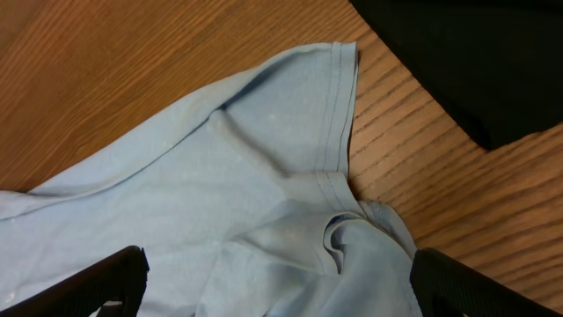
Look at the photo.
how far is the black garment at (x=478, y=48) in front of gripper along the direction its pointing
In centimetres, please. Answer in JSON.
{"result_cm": 10.3}
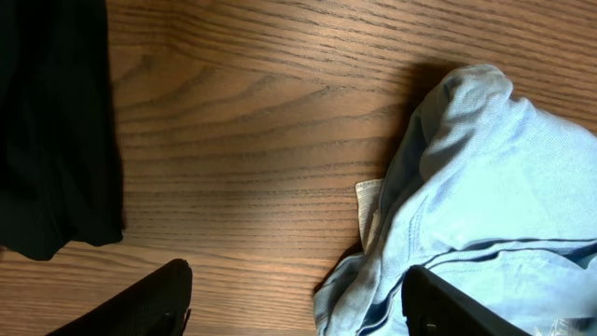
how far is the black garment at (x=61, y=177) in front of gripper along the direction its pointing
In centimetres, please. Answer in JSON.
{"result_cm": 6.0}
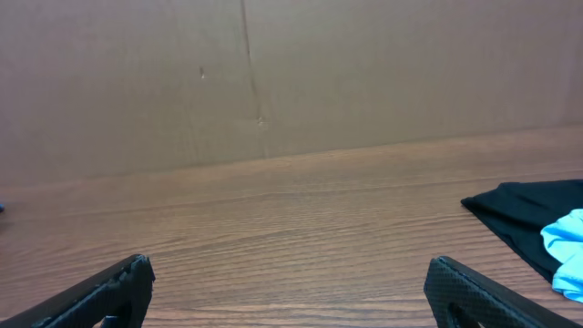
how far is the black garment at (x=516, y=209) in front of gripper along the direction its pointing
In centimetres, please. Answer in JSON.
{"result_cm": 23.7}
